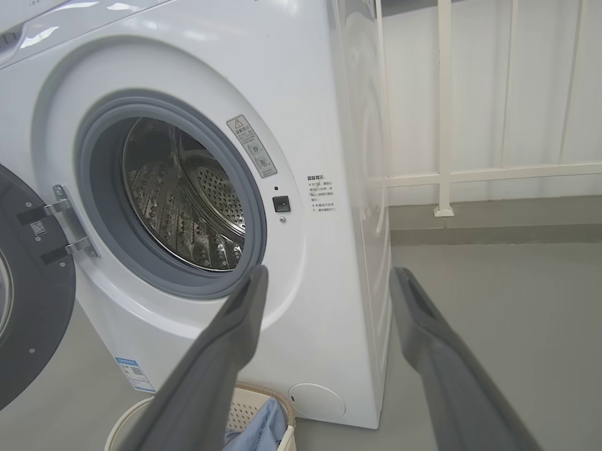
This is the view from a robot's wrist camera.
### What distance is there between the white railing seen at 446,107 and pixel 157,53?
[A] 100.2 cm
[B] 465.8 cm
[C] 216.0 cm
[D] 1004.4 cm
A

### closest to cam between the white railing seen at 446,107 and pixel 157,53?
[A] pixel 157,53
[B] the white railing seen at 446,107
A

### Find the depth of pixel 515,214.
[A] 111.1 cm
[B] 54.9 cm
[C] 224.7 cm
[D] 454.4 cm
A

